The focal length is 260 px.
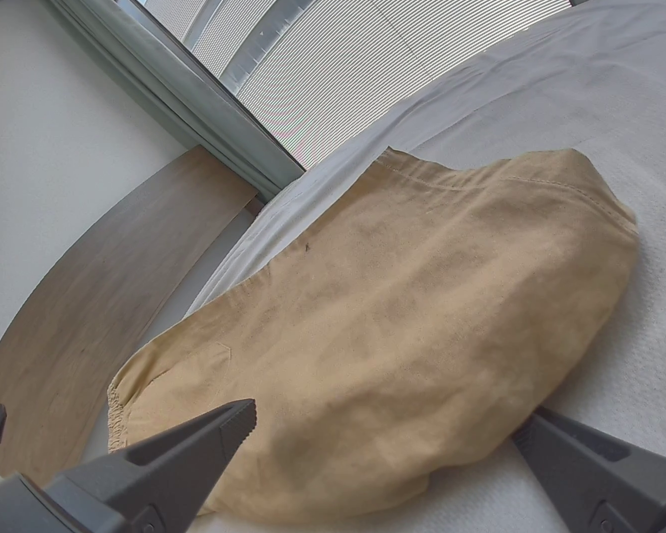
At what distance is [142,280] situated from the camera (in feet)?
2.704

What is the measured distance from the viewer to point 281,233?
1.605 ft

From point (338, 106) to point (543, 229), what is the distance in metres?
1.127

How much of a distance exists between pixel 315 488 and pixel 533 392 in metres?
0.083

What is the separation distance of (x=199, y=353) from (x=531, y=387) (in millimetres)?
308

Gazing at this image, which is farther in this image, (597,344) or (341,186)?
(341,186)

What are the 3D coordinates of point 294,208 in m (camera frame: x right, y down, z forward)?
(-0.093, -0.137, 0.616)

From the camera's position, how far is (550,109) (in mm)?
141

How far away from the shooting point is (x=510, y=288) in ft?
0.207

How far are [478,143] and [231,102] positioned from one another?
4.038 ft

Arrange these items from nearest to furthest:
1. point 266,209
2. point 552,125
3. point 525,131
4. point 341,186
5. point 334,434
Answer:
point 334,434
point 552,125
point 525,131
point 341,186
point 266,209

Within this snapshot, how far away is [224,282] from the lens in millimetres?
651

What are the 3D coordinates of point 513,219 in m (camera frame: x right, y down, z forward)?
(0.064, -0.017, 0.078)

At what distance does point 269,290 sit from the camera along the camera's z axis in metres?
0.264

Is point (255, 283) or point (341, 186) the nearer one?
point (255, 283)

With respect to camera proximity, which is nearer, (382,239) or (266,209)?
(382,239)

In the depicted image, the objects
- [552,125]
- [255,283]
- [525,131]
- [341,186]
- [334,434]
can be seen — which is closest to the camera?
[334,434]

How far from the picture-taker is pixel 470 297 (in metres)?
0.075

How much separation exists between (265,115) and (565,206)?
1300 millimetres

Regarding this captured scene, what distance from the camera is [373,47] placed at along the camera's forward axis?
2.581 ft

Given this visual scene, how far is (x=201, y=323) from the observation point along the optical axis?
0.963 feet

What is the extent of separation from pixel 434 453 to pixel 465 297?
0.048 metres

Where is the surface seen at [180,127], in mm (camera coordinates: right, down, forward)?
(-755, -664, 1102)
